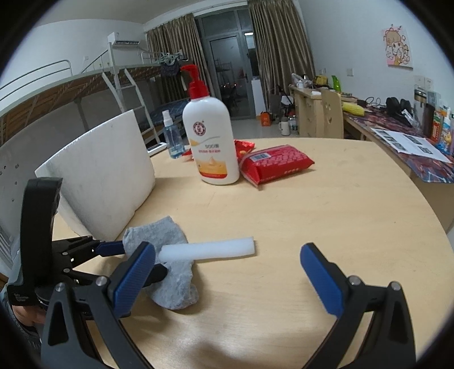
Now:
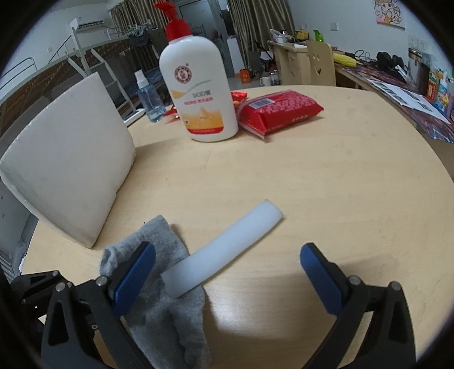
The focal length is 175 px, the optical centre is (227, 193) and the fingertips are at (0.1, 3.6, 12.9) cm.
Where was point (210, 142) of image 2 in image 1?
[216, 185]
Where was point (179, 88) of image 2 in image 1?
[195, 138]
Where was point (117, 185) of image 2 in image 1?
[136, 206]
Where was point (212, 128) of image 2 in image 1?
[218, 174]
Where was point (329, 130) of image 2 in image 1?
[315, 182]
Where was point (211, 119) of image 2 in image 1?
[218, 167]
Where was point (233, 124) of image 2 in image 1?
[235, 173]
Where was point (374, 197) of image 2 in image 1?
[339, 240]
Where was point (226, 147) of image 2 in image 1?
[227, 191]
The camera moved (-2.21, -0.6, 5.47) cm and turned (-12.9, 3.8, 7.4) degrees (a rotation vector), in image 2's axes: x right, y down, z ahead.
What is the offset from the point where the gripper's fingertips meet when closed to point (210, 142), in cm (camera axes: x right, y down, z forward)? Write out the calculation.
In image 1: (216, 185)
Lens distortion: too large to triangulate
Depth ≈ 23.5 cm
Right of the camera ≈ -2.4 cm
Down from the camera ≈ -7.1 cm
From the fingertips = (right, down, depth) − fingertips = (-2.4, -7.1, 23.5) − (0.1, 3.6, 12.9) = (-2.5, -10.7, 10.6) cm
Between the fingers? no
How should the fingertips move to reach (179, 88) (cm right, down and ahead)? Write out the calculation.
In image 1: (195, 138)
Lens distortion: too large to triangulate
Depth ≈ 17.3 cm
Right of the camera ≈ -5.6 cm
Down from the camera ≈ -12.4 cm
From the fingertips = (right, down, depth) − fingertips = (-5.6, -12.4, 17.3) − (0.1, 3.6, 12.9) = (-5.7, -16.0, 4.4) cm
Between the fingers? no
